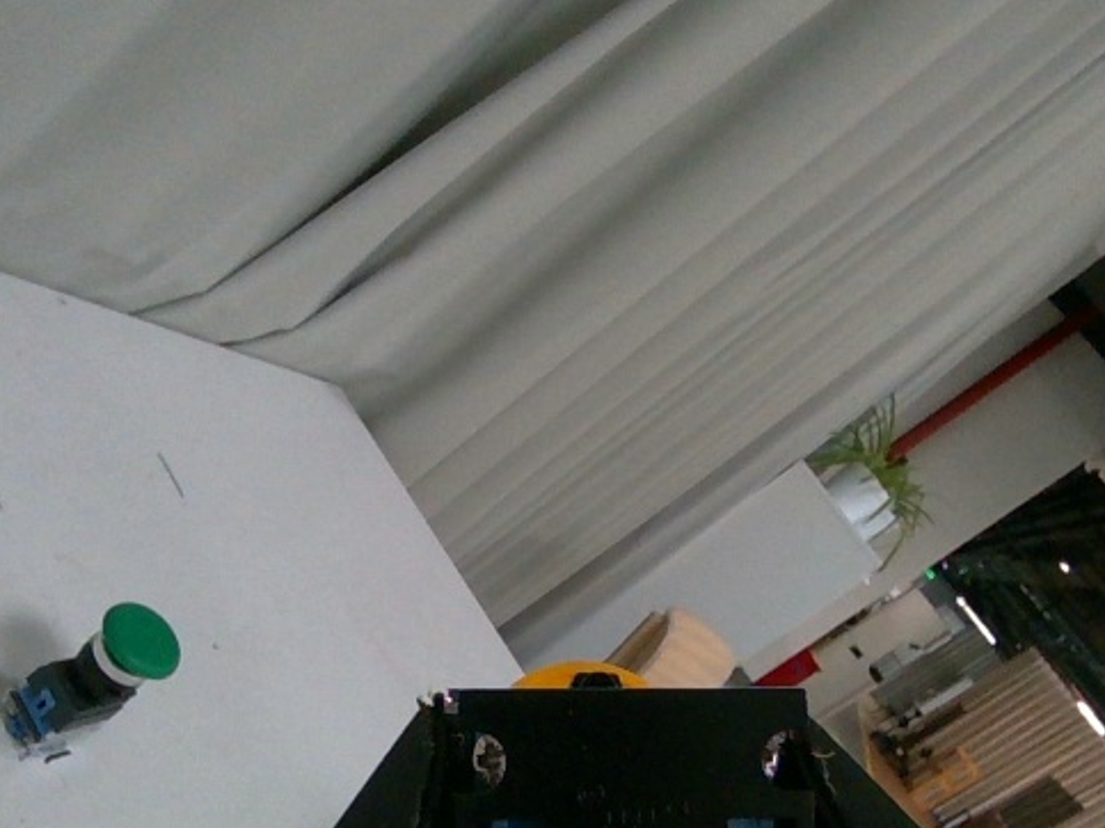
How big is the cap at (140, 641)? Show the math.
True size ≈ 3.2 cm
Edges: (104, 641), (177, 641)
Size in the image = 177 − 104 = 73 px
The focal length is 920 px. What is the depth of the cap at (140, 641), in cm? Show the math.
Depth = focal length × true size ÷ size in the image = 920 × 3.2 ÷ 73 = 40.3 cm
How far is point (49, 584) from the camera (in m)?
0.467
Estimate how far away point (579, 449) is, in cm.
128.1
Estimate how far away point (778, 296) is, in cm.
119.7
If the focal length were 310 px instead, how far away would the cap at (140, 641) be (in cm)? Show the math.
Depth = focal length × true size ÷ size in the image = 310 × 3.2 ÷ 73 = 13.6 cm
